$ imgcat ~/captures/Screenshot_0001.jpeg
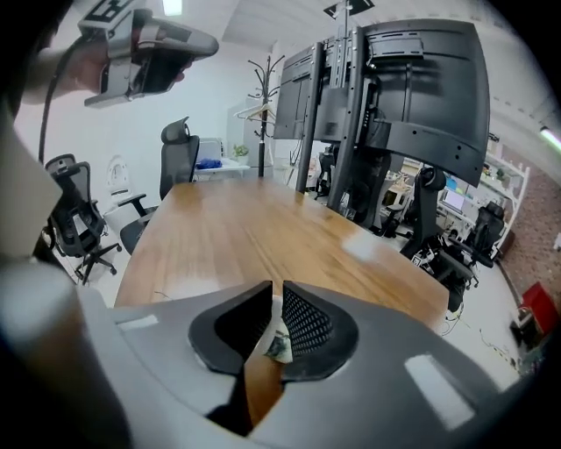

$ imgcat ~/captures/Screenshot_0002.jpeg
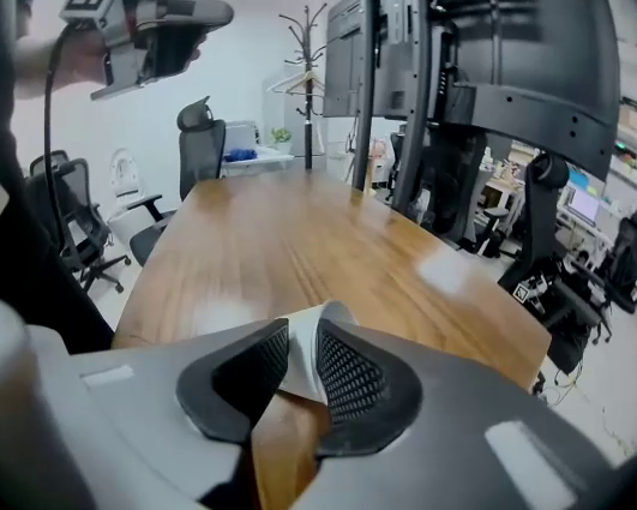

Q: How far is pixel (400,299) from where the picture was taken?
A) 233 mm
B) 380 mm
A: A) 233 mm
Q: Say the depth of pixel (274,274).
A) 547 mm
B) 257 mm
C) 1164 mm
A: B) 257 mm
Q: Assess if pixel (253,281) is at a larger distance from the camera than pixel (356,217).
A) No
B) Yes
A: A) No
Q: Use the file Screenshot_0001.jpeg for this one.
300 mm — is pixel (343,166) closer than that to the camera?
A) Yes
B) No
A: B) No
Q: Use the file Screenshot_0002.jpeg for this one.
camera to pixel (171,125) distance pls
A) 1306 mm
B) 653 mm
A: A) 1306 mm
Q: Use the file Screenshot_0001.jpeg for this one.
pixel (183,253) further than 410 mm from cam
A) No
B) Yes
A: A) No
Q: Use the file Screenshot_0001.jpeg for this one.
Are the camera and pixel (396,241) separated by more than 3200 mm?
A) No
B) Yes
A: A) No
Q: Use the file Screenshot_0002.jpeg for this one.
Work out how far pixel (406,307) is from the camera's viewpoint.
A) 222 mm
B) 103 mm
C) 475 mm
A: A) 222 mm
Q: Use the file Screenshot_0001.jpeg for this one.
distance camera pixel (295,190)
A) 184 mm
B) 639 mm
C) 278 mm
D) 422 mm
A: B) 639 mm
